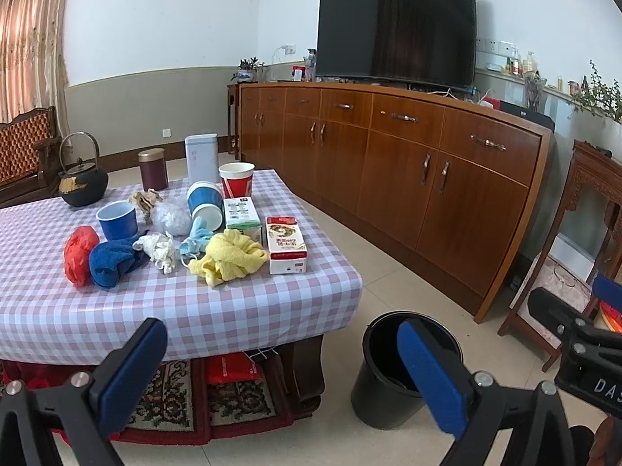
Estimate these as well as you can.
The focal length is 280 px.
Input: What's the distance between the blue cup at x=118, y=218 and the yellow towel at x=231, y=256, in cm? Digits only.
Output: 23.8
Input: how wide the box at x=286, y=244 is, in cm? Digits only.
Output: 5.1
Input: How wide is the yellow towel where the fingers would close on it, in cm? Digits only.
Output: 8.4
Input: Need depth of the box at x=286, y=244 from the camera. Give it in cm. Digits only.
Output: 37.2
